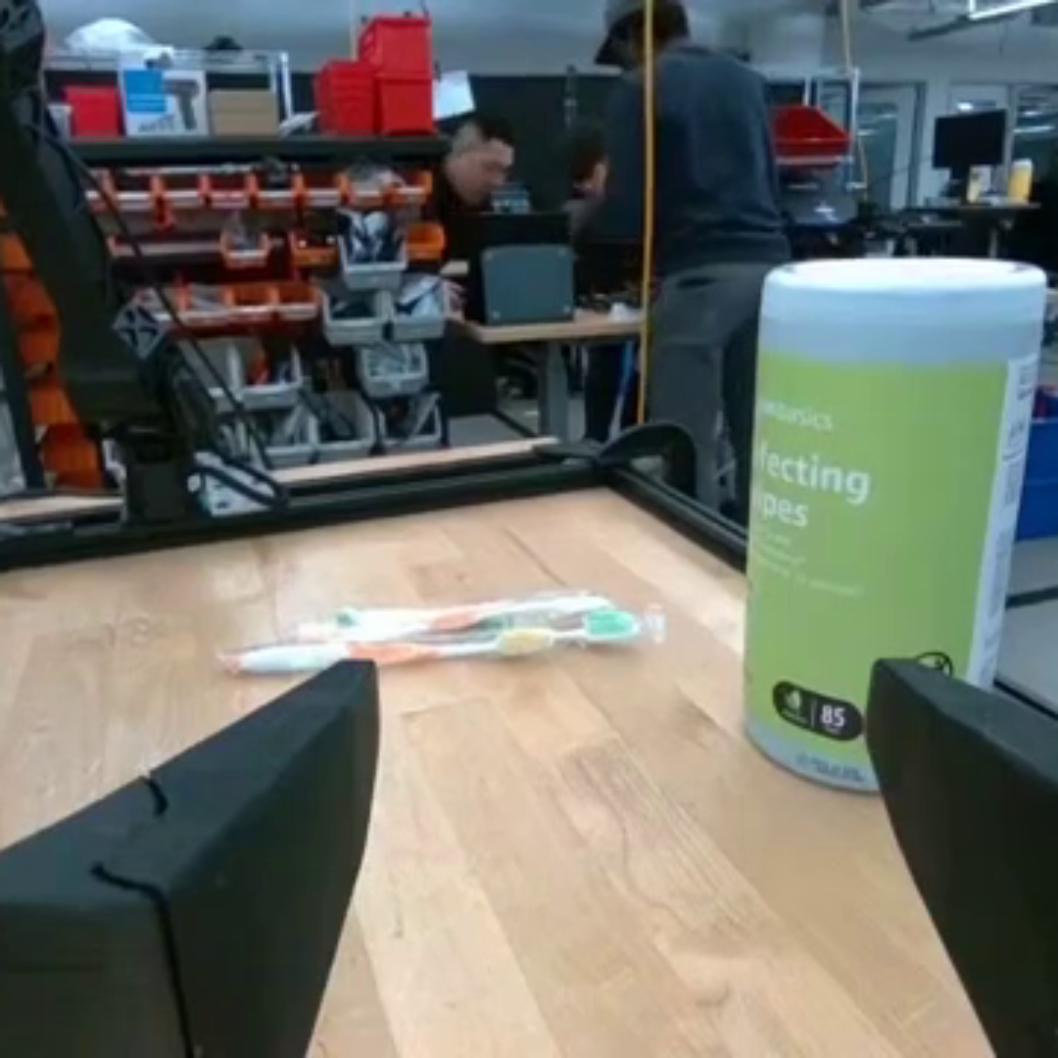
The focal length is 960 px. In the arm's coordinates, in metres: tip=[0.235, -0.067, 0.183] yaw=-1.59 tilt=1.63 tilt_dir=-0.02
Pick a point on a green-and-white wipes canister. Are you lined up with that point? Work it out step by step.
Green-and-white wipes canister: at (900, 339)
Going straight down, the gripper lands: below the picture
Offset right in the picture: about 0.121 m
Offset up in the picture: about 0.243 m
Picture right, in the arm's axes = (cos(yaw), sin(yaw)) = (cos(-1.59), sin(-1.59)) = (-0.019, -1.000)
Picture up, in the arm's axes = (-sin(yaw), cos(yaw)) = (1.000, -0.019)
Move = offset right * picture right + offset up * picture up = 0.121 * (-0.019, -1.000) + 0.243 * (1.000, -0.019) = (0.241, -0.126) m
New position = tip + move = (0.235, -0.067) + (0.241, -0.126) = (0.476, -0.193) m
Distance to move = sqrt(0.241^2 + (-0.126)^2) = 0.272 m
Lined up (within 0.02 m)? 0.272 >= 0.02, so no
